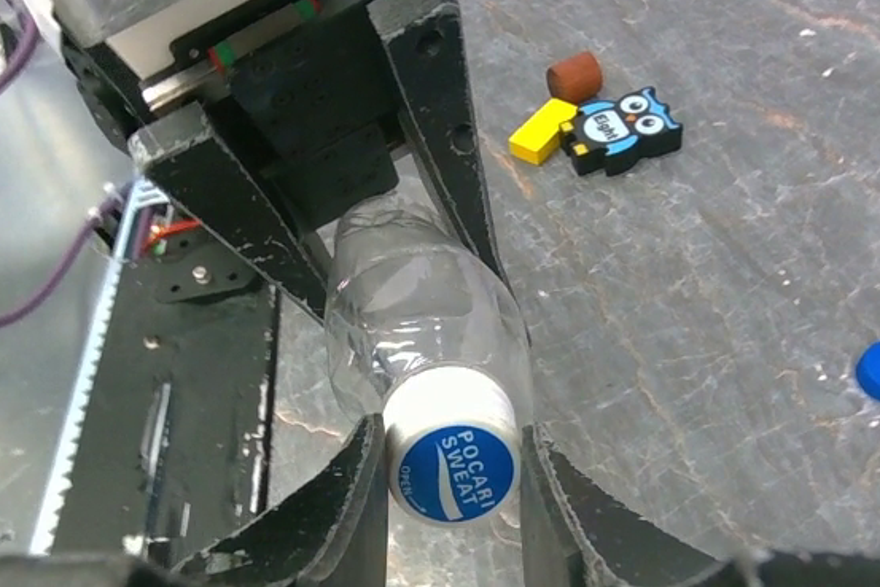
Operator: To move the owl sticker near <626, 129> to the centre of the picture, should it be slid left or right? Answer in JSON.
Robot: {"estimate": "left"}
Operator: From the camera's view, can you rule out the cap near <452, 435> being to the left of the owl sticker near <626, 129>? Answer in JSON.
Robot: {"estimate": "no"}
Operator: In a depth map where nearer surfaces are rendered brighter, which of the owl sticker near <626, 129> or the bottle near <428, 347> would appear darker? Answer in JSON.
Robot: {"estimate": "the owl sticker"}
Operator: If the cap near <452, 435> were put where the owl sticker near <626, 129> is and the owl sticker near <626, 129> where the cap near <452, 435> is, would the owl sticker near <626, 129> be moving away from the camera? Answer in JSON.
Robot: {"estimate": "no"}
